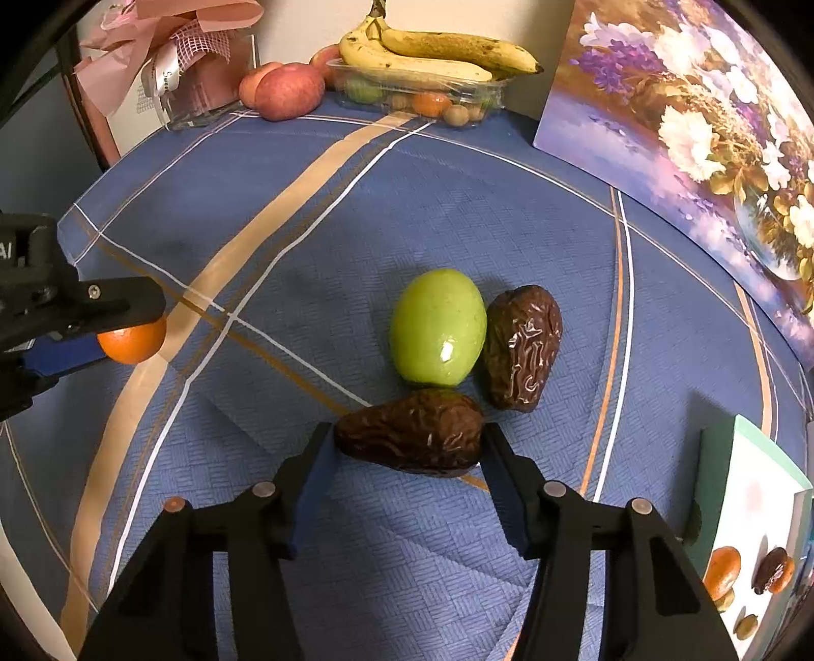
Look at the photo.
Towing the green fruit at (439, 318) and the orange at (431, 104) away from the lens together, is the green fruit at (439, 318) the trailing one?
A: no
B: yes
-> B
Reading the picture downward from its upper edge, which comes last, the green fruit at (439, 318) or the orange at (431, 104)?
A: the green fruit
B: the orange
-> A
With depth measured from the camera, does `depth(the orange at (431, 104)) > depth(the green fruit at (439, 318))` hold?
A: yes
B: no
-> A
